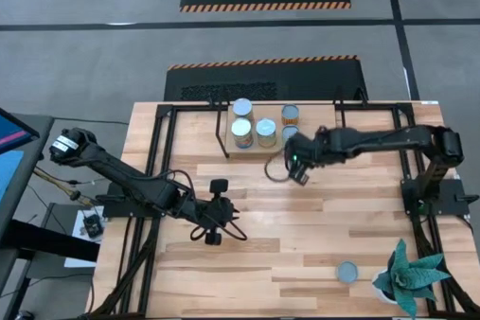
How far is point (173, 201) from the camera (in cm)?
74.4
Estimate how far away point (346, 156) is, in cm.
71.5
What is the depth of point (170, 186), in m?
0.74
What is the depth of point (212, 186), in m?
0.88
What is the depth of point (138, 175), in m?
0.71
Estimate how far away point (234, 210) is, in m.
0.90
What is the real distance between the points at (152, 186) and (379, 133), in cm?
54.6
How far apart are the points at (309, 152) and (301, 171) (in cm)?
12.3
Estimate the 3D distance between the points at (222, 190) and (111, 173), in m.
0.28
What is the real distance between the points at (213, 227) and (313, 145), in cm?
36.9
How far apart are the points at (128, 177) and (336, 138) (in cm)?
49.4
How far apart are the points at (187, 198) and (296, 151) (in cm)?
29.3
